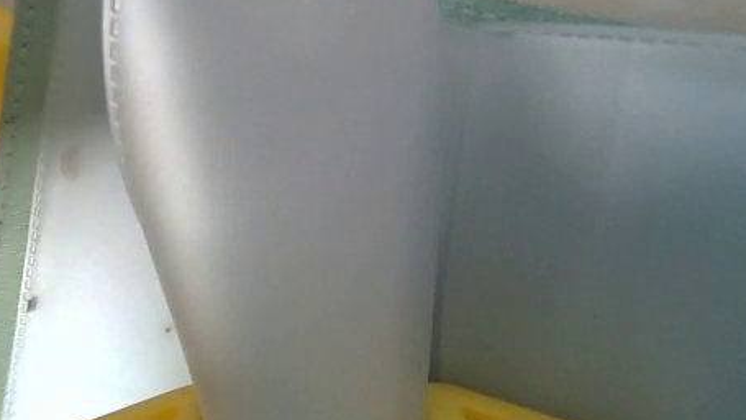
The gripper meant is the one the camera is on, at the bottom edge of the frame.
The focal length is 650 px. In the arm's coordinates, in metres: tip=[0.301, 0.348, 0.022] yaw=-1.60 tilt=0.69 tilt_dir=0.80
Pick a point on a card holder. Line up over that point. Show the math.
Card holder: at (286, 181)
Going straight down, the gripper lands at: (322, 414)
Gap right in the image ~ 0.006 m, ignoring height (the point only appears left of the landing spot because of the viewpoint)
Gap up in the image ~ 0.034 m
Image right, in the arm's axes = (cos(yaw), sin(yaw)) = (cos(-1.60), sin(-1.60)) = (-0.029, -1.000)
Image up, in the arm's axes = (-sin(yaw), cos(yaw)) = (1.000, -0.029)
Move = gap right * image right + gap up * image up = 0.006 * (-0.029, -1.000) + 0.034 * (1.000, -0.029) = (0.034, -0.007) m
Goal = tip + move = (0.301, 0.348) + (0.034, -0.007) = (0.335, 0.341) m
Distance to move = sqrt(0.034**2 + (-0.007)**2) = 0.035 m
Lined up before moving (within 0.02 m)? 0.035 >= 0.02, so no
